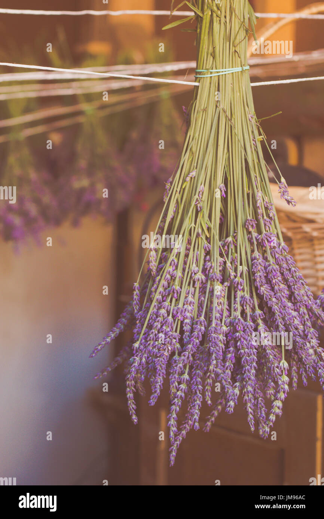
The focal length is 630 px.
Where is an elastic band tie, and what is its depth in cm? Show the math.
Position in the image: (220, 71)
Opposite edges: (195, 74), (249, 68)
Span in pixels = √((249 - 195)² + (74 - 68)²) = 54 px
Physical span ≈ 4.5 cm
Distance from the camera = focal length × physical span / span in pixels = 630 × 4.5 / 54 = 52.5 cm
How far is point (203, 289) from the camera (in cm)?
50.7
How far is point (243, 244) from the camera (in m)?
0.508
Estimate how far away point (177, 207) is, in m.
0.523
